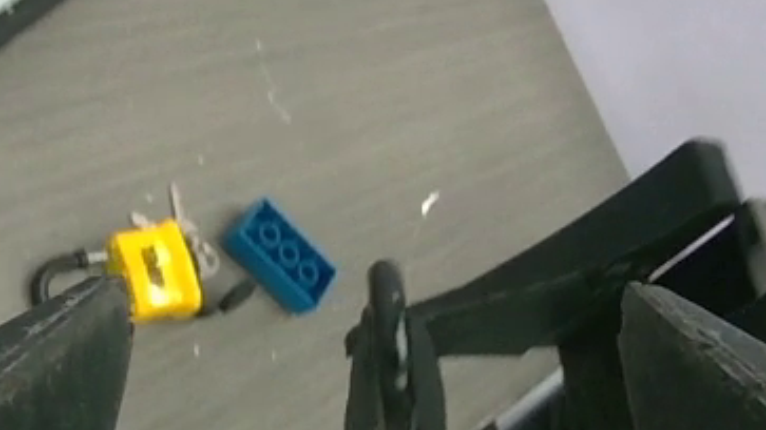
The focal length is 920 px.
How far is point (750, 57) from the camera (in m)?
0.799
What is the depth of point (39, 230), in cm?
44.8
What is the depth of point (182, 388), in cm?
47.0
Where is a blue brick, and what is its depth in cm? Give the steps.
Pixel: (266, 245)
Edges: (239, 218), (320, 298)
Size in pixels = sqrt((320 - 239)^2 + (298 - 218)^2) = 114 px
True size: about 6.8 cm
Distance = focal length * true size / size in pixels = 920 * 6.8 / 114 = 54.9 cm
